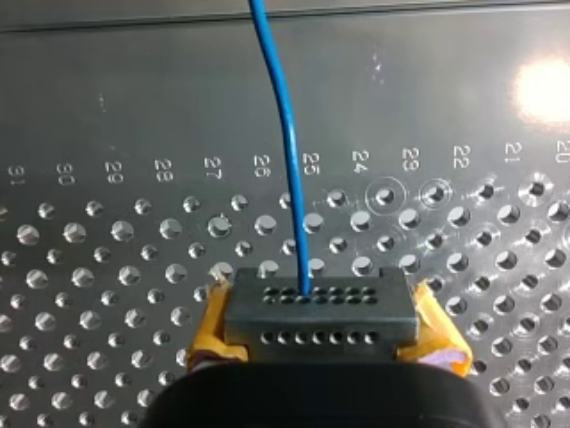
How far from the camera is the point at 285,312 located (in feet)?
0.37

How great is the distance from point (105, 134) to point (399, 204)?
12.2cm

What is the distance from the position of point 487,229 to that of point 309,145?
8.2cm

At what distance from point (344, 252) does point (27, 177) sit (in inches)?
5.27

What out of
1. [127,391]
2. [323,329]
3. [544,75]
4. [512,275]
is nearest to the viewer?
[323,329]

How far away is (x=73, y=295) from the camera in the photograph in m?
0.24

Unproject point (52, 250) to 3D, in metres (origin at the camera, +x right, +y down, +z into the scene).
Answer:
(-0.099, 0.016, 0.234)

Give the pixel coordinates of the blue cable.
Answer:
(289, 125)

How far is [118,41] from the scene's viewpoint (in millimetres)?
210

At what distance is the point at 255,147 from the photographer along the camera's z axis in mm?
217

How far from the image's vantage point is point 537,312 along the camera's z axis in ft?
0.75

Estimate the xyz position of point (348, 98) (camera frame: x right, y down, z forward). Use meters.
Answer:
(0.025, -0.045, 0.209)

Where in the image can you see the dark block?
(323,329)

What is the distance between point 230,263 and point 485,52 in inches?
5.18

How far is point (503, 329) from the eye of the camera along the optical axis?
0.23 m

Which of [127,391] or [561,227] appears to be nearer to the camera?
[561,227]

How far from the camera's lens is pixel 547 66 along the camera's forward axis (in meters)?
0.20

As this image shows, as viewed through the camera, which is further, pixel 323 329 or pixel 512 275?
pixel 512 275

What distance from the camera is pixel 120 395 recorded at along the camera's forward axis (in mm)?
251
